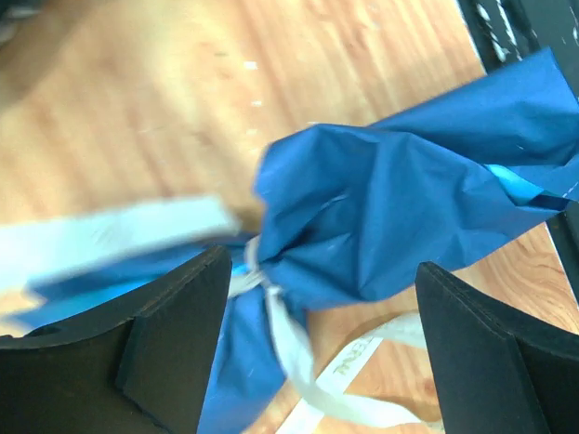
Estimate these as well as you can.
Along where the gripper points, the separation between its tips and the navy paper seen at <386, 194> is 60 mm.
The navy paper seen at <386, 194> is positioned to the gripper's right.
